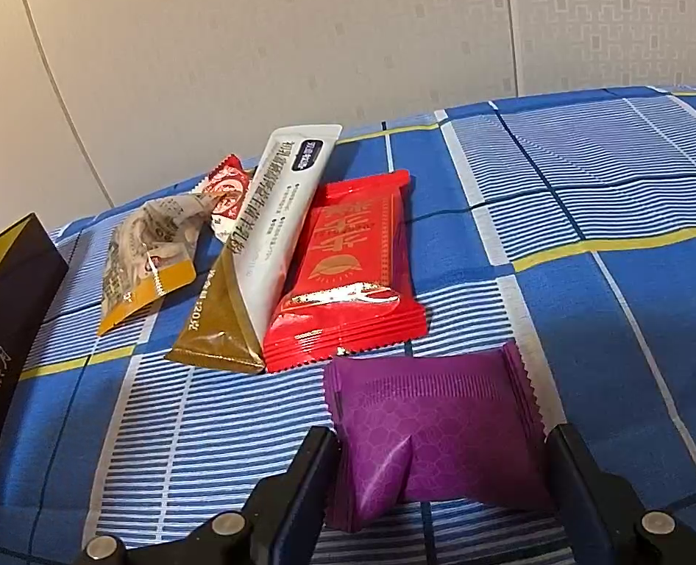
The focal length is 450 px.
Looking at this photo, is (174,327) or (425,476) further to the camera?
(174,327)

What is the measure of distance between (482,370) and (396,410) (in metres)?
0.026

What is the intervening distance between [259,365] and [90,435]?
0.092m

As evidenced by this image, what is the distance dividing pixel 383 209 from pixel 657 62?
12.62 inches

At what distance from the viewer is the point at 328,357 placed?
16.2cm

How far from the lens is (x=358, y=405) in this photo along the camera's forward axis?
0.383 feet

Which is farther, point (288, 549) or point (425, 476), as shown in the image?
point (425, 476)

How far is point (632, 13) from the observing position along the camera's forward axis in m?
0.278

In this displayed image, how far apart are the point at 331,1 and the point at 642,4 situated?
25.9cm

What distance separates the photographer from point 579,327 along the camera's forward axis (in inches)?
5.48

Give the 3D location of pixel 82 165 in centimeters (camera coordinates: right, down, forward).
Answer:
(-26.3, -11.3, 37.4)

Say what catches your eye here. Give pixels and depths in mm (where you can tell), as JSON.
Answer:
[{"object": "small red-white wrapper", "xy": [227, 189], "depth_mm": 267}, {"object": "clear nut pouch", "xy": [146, 251]}, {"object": "purple packet", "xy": [444, 435], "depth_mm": 102}, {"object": "red packet", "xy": [345, 274], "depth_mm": 172}, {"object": "white-and-gold stick pack", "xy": [257, 259], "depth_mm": 198}]

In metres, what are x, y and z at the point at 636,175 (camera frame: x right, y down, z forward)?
(0.145, -0.058, 0.193)

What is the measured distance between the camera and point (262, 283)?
18.9 cm

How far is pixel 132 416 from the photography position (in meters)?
0.173

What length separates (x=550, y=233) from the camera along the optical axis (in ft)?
0.585

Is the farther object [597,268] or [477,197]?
[477,197]

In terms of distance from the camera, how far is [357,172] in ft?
0.870
